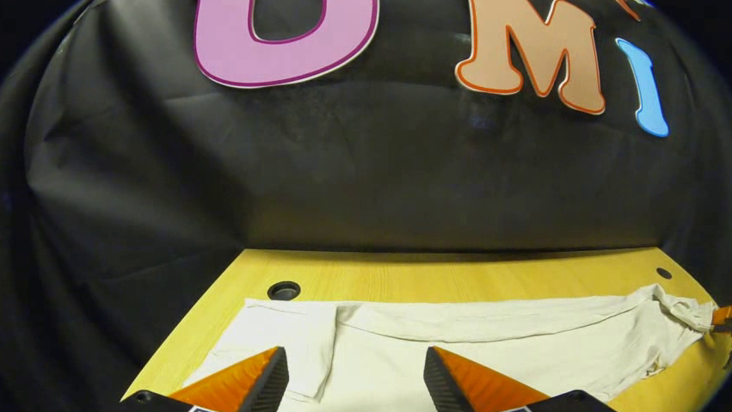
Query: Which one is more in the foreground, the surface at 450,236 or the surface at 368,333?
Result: The surface at 368,333.
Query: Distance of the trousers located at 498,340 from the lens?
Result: 275 mm.
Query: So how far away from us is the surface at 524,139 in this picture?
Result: 349 mm.
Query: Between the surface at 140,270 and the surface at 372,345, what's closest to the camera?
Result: The surface at 372,345.
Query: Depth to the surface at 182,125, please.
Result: 356 mm.
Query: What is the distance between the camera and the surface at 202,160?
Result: 396 mm.
